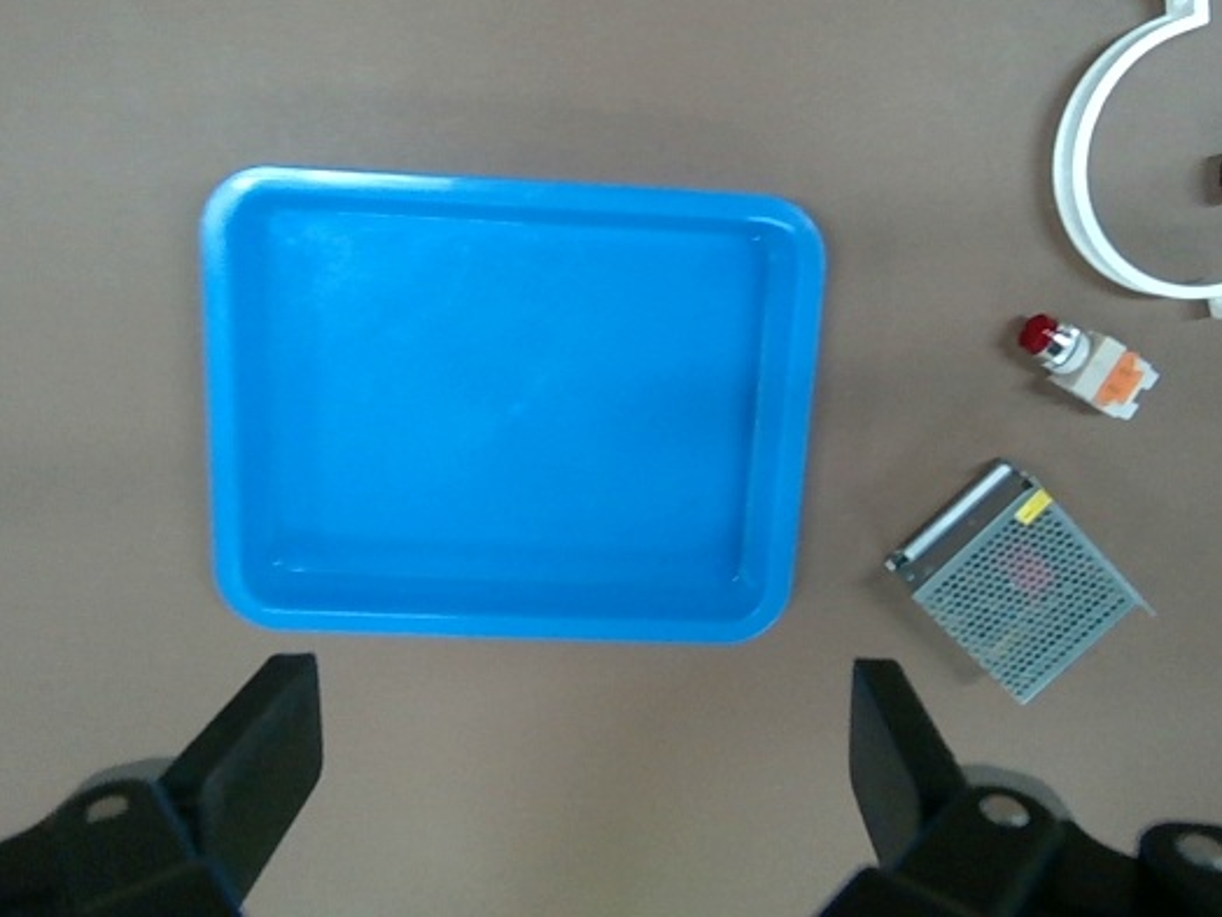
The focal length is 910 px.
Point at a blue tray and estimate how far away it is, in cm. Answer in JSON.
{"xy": [511, 404], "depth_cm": 53.1}
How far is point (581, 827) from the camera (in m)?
0.60
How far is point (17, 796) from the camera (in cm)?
56.2
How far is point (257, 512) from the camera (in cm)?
52.0
